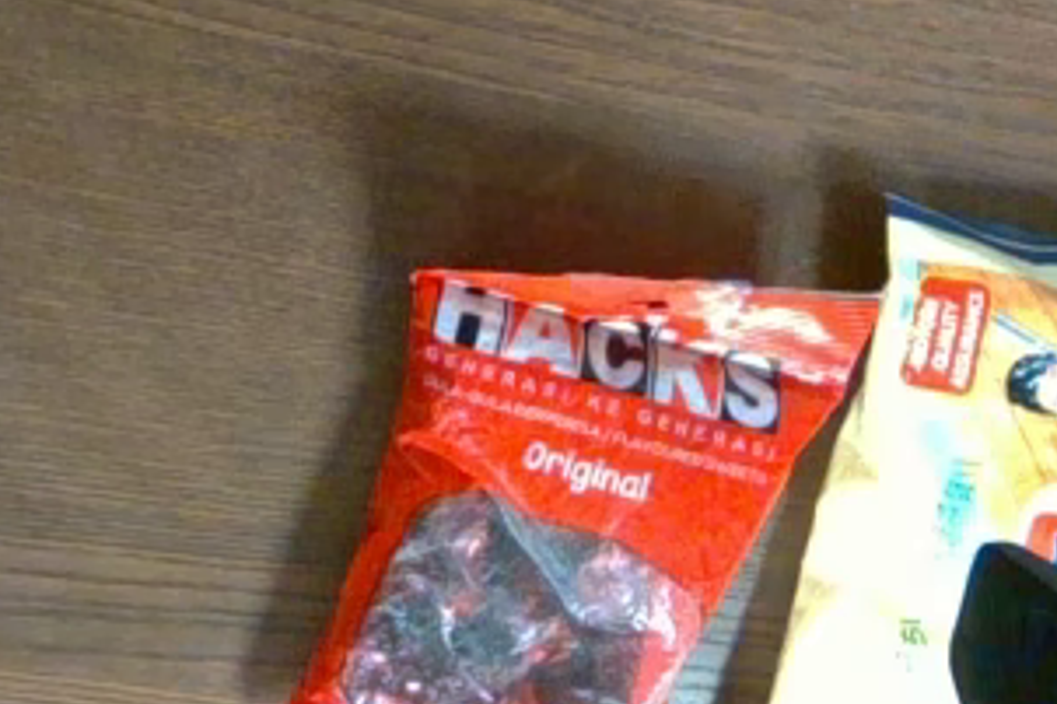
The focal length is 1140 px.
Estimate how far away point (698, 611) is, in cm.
28.2
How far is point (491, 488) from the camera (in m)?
0.280
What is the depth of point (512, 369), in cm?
27.8
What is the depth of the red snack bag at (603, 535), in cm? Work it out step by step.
True span ≈ 9.1 cm
Edges: (385, 464), (731, 577)
Span in the image = √((731 − 385)² + (577 − 464)²) = 364 px
Distance from the camera = focal length × true span ÷ span in the image = 1140 × 9.1 ÷ 364 = 28.5 cm
